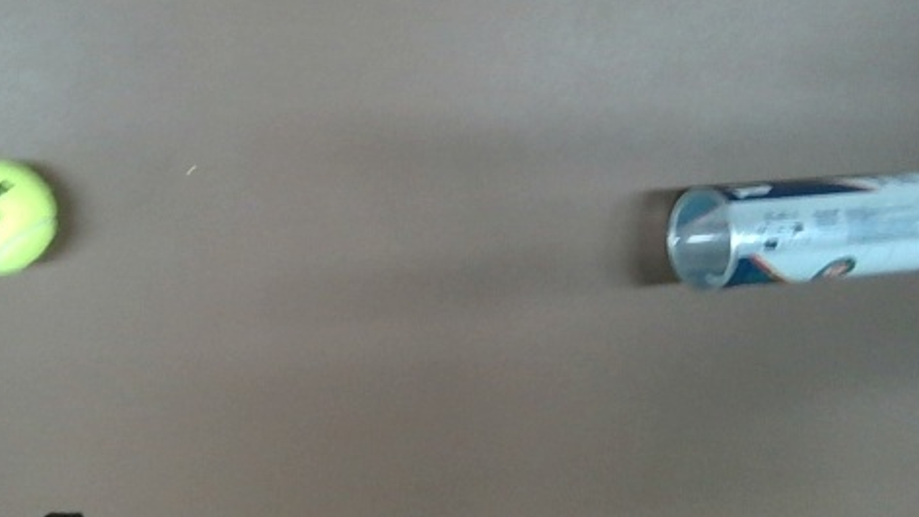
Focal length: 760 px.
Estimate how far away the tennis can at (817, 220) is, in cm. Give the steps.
Actual span ≈ 7.1 cm
Opposite edges: (815, 179), (822, 276)
Span in pixels = √((822 − 815)² + (276 − 179)²) = 97 px
Distance from the camera = focal length × actual span ÷ span in pixels = 760 × 7.1 ÷ 97 = 55.6 cm
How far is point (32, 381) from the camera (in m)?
0.52
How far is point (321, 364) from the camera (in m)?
0.56
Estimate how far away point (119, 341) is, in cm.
52.5
